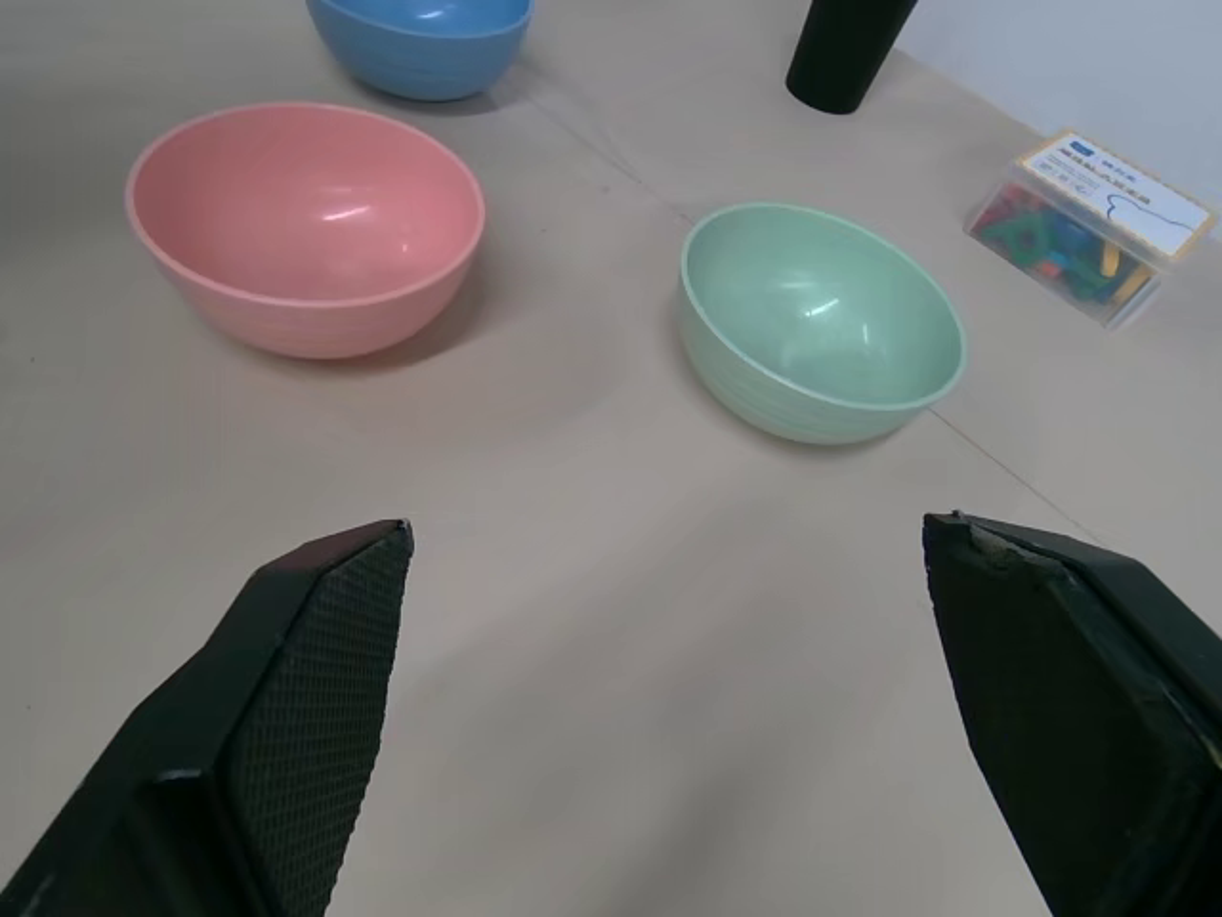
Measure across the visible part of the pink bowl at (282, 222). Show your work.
Actual span ≈ 12.7 cm
Edge pixels: (127, 184), (466, 269)
Span in the image = √((466 - 127)² + (269 - 184)²) = 349 px
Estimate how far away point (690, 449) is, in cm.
33.5
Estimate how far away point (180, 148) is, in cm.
29.8
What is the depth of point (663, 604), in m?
0.284
